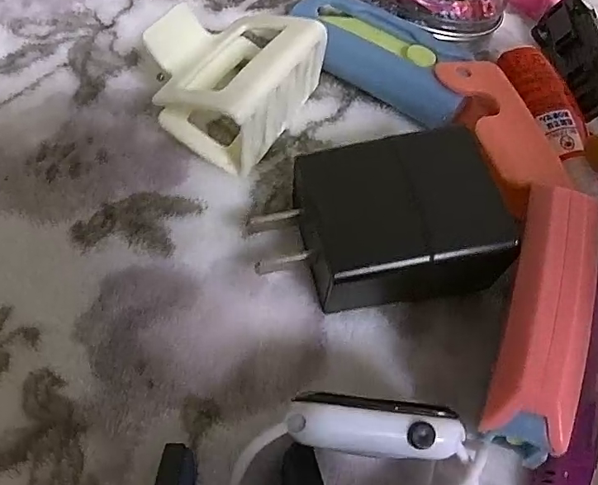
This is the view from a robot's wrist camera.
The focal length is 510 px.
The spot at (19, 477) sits 4.3in from the camera.
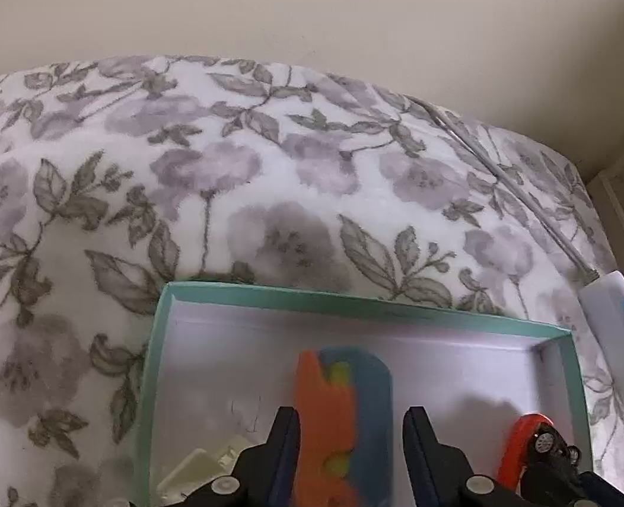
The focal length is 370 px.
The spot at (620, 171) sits 14.8in from the camera.
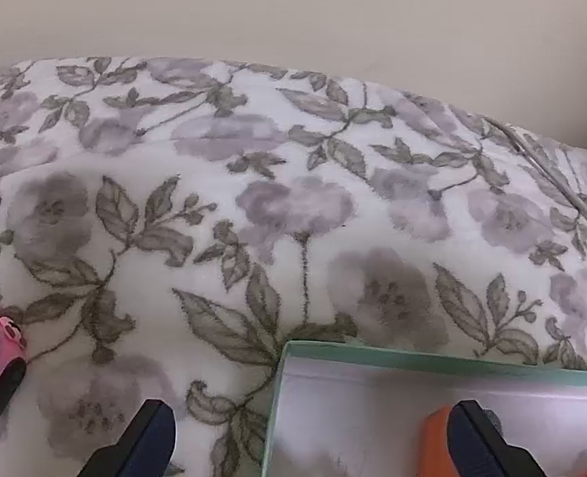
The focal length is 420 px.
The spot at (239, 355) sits 7.9in from the camera.
